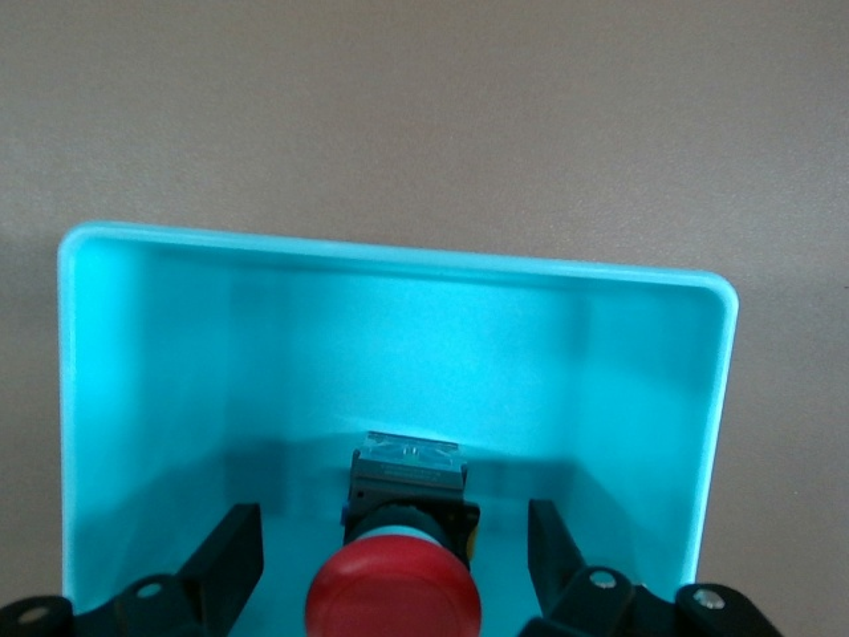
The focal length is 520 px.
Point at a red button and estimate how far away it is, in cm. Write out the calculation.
Position in the image: (390, 584)
Endpoints: (312, 585), (474, 585)
Span in the image = 474 - 312 = 162 px
Actual span ≈ 3.4 cm
Depth = focal length × actual span / span in the image = 520 × 3.4 / 162 = 10.9 cm
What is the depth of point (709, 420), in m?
0.111
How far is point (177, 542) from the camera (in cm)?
15.4
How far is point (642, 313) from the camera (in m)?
0.143
